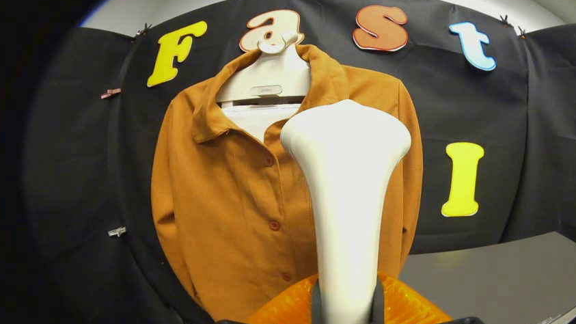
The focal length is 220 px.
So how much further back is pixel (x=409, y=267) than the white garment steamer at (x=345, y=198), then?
That's about 205mm.

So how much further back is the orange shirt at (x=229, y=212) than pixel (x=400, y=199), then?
That's about 54mm.

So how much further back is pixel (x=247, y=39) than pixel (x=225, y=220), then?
That's about 393mm.

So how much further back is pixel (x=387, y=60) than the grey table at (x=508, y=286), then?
That's about 459mm.

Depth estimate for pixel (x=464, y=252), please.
Close to 311mm.

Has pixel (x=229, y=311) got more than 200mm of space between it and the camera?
yes

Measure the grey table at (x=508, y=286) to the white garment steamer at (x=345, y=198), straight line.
Just about 374mm.

